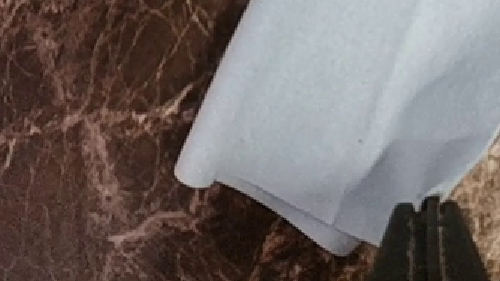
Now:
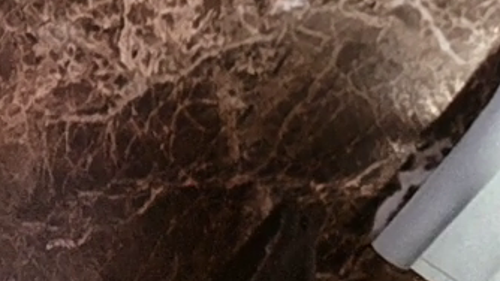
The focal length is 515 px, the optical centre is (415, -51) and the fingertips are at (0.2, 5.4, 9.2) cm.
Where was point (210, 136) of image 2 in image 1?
[37, 81]
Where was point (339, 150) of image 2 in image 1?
[149, 75]
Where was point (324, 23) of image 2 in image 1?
out of view
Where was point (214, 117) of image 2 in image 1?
[37, 61]
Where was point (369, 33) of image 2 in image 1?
out of view
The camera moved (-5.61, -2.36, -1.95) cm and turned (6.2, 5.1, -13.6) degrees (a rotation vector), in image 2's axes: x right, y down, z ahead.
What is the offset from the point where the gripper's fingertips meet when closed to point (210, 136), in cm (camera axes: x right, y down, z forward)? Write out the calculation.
Same point in image 1: (37, 81)
Lens distortion: too large to triangulate
Depth ~ 10.3 cm
Right of the camera ~ -4.6 cm
Down from the camera ~ 4.2 cm
From the fingertips = (right, down, depth) - fingertips = (-4.6, 4.2, 10.3) - (0.2, 5.4, 9.2) = (-4.8, -1.2, 1.1) cm
Between the fingers? maybe
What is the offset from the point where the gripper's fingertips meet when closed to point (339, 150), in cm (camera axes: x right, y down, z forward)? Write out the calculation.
Same point in image 1: (149, 75)
Lens distortion: too large to triangulate
Depth ~ 11.2 cm
Right of the camera ~ -1.8 cm
Down from the camera ~ 4.6 cm
From the fingertips = (right, down, depth) - fingertips = (-1.8, 4.6, 11.2) - (0.2, 5.4, 9.2) = (-2.0, -0.8, 2.0) cm
Between the fingers? no
